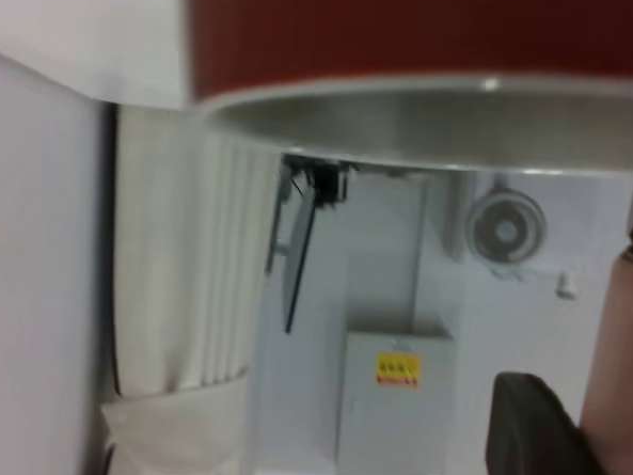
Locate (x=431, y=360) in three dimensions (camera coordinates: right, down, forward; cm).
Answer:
(51.9, 55.4, 293.2)

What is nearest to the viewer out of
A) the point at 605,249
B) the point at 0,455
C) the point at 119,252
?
the point at 0,455

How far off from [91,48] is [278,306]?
2.565 m

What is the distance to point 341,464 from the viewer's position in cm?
300.2

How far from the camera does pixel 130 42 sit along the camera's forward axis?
415 mm

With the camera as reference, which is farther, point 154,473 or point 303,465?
point 303,465

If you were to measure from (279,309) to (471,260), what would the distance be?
2.922ft

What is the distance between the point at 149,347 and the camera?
71.5cm

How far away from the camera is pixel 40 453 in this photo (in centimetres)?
60.9

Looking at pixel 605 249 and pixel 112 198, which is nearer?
pixel 112 198

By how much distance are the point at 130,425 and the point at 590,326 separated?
2592mm

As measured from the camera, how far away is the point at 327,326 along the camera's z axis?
9.723 feet

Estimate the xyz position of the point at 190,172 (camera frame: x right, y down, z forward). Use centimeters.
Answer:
(-13.6, -7.1, 70.3)

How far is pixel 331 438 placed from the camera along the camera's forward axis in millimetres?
3006

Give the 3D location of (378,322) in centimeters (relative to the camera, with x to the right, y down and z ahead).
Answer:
(28.1, 38.9, 294.9)

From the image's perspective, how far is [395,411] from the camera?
296.3 centimetres

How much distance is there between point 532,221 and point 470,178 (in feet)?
1.069

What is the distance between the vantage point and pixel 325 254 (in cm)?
293.8

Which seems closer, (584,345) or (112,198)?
(112,198)

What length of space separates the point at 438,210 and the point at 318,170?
38.49 inches

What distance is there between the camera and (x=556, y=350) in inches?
114.48

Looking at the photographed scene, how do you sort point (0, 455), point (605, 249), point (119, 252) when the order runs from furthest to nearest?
point (605, 249), point (119, 252), point (0, 455)

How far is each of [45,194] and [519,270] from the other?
8.471 feet
